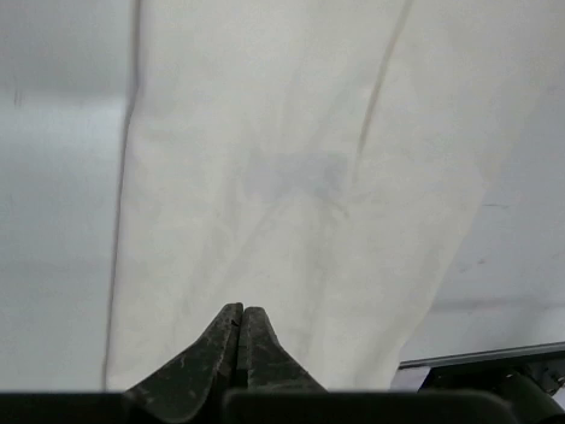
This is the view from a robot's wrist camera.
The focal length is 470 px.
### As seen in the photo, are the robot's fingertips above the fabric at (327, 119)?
No.

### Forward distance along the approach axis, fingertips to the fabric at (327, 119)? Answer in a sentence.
The remaining forward travel before the fingers are even with the fabric is 13cm.

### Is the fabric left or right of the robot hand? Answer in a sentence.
To reach the fabric, the hand has to go right.

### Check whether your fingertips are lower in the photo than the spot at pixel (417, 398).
No.

